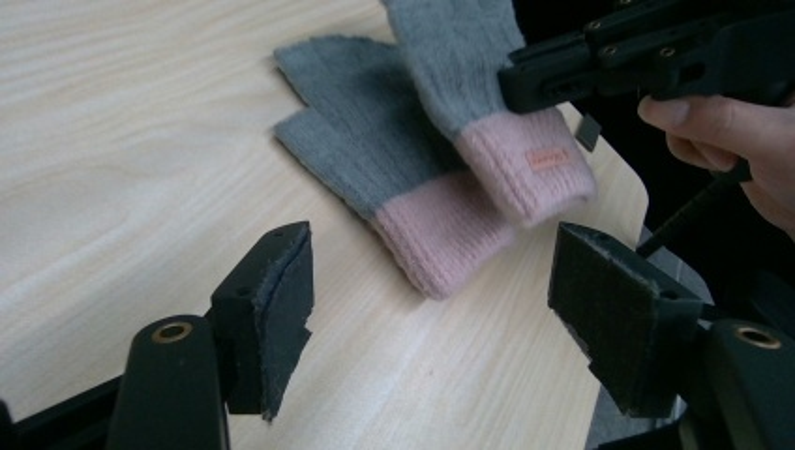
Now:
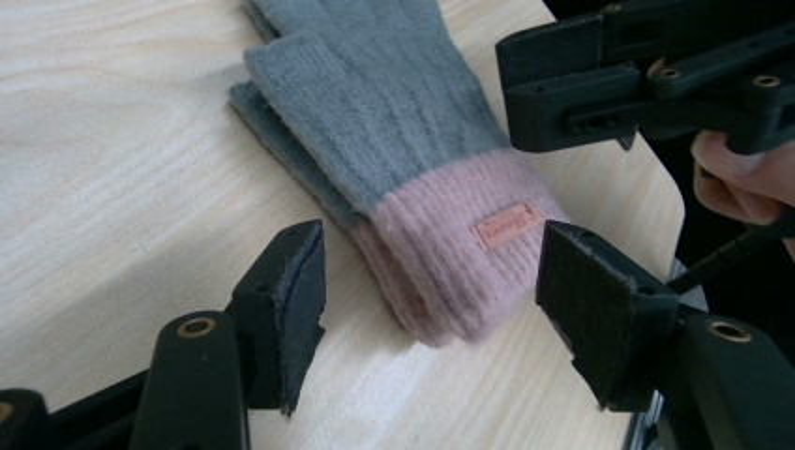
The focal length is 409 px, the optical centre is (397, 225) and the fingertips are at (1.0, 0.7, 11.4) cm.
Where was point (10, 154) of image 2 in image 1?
[142, 183]
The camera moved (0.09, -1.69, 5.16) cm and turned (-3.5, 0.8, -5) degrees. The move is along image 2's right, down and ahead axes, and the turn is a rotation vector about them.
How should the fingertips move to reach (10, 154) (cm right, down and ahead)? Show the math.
Match in image 1: (142, 183)
Lens distortion: small
With the camera's turn undone = (142, 183) rotated by (3.5, -0.8, 5) degrees = (137, 134)
Disparity in x = 137 - 10 = 127 px
Pixels from centre = 137 - 397 = -260 px
Depth = (focal length * move right - pixels from centre * move ahead) / disparity = (409 * 0.09 - (-260) * 5.16) / 127 = (36.81 - (-1341.6)) / 127 = 1378.41 / 127 = 10.9 cm
Right of the camera = (x - centre x) * depth / focal length = (10 - 397) * 10.9 / 409 = -10.3 cm
Down from the camera = (y - centre y) * depth / focal length = (154 - 225) * 10.9 / 409 = -1.9 cm
From the fingertips = (right, down, depth) - fingertips = (-10.3, -1.9, 10.9) - (1.0, 0.7, 11.4) = (-11.3, -2.6, -0.5) cm
Would the fingertips close on that exact spot? no
